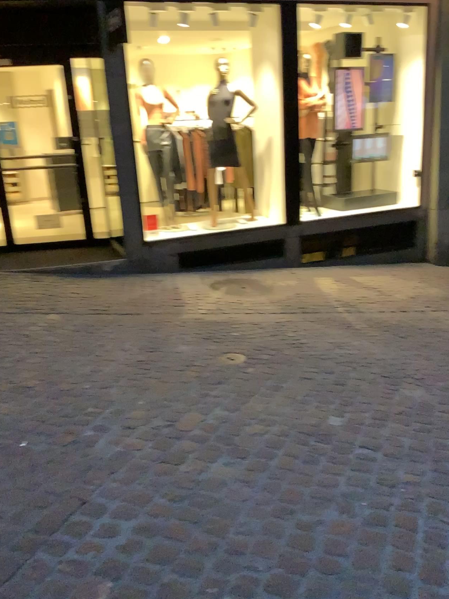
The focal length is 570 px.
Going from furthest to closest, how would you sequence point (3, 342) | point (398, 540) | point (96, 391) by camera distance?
point (3, 342) > point (96, 391) > point (398, 540)

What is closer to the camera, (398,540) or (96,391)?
(398,540)

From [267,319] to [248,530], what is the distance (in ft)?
9.31

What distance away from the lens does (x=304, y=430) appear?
108 inches

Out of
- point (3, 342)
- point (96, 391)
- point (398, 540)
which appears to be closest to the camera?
point (398, 540)

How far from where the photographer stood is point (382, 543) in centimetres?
193

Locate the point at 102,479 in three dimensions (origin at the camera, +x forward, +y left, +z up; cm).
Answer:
(229, 49, -72)

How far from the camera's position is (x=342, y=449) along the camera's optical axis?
8.38ft

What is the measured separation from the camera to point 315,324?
183 inches

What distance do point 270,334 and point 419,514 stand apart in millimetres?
2287

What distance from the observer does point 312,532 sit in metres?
1.98

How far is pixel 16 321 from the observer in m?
4.45

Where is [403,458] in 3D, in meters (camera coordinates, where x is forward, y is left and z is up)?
(2.49, -0.79, -0.69)

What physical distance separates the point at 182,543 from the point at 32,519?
559 millimetres

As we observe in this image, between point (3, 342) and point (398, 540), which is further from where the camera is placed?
point (3, 342)

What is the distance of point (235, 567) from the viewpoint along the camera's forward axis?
71.1 inches

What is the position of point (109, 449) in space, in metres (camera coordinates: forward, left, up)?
(2.51, 0.50, -0.66)

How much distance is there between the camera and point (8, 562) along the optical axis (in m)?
1.84

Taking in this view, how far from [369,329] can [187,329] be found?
1455mm

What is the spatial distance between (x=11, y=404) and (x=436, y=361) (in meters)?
2.62

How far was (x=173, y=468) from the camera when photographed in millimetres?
2376

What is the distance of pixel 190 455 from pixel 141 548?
63 centimetres
